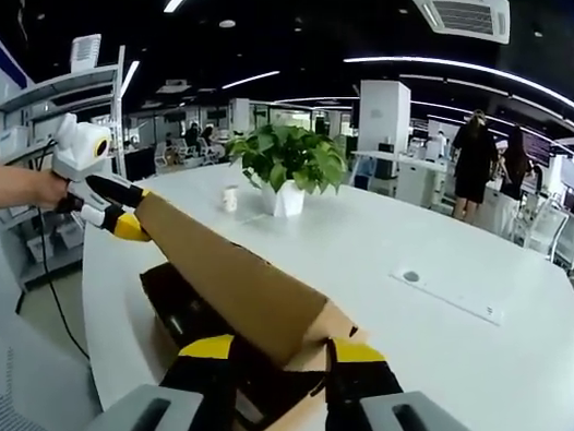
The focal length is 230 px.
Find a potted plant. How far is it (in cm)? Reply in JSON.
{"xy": [287, 162], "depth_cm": 64.8}
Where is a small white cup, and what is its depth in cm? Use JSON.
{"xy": [230, 200], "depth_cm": 79.0}
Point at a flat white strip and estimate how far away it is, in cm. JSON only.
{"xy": [447, 292], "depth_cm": 39.2}
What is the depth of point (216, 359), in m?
0.082
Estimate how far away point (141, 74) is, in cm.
356.9
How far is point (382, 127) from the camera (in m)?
4.898
